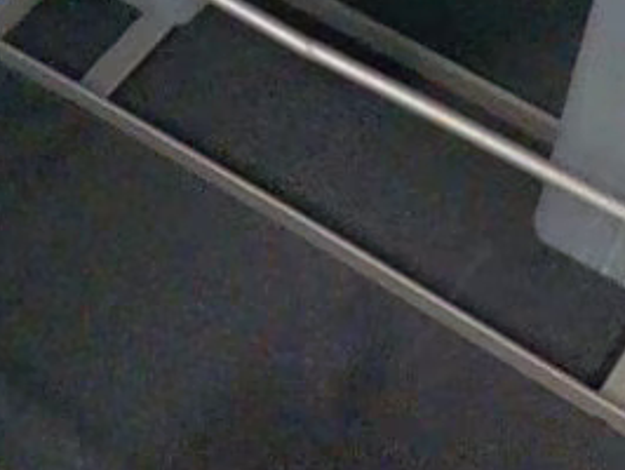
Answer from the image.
**Question:** depth from camera for pixel x=574, y=278
1: 24 cm
2: 48 cm
**Answer:** 1: 24 cm

**Question:** Given pixel x=306, y=29 and pixel x=222, y=292, return the one closer to the camera.
1: pixel x=306, y=29
2: pixel x=222, y=292
**Answer:** 2: pixel x=222, y=292

**Question:** please estimate depth for pixel x=273, y=240
1: 73 cm
2: 125 cm
3: 25 cm
4: 42 cm
**Answer:** 3: 25 cm

**Question:** Pixel x=351, y=226 — depth?
1: 13 cm
2: 25 cm
3: 6 cm
**Answer:** 2: 25 cm

**Question:** how far away is pixel x=283, y=433 from the camera in this shot
1: 22 cm
2: 33 cm
3: 15 cm
**Answer:** 1: 22 cm

**Question:** Estimate depth: pixel x=433, y=153.
1: 7 cm
2: 13 cm
3: 26 cm
**Answer:** 3: 26 cm

**Question:** Let me check the distance from pixel x=273, y=240 to pixel x=283, y=433.
1: 5 cm
2: 2 cm
3: 11 cm
**Answer:** 1: 5 cm

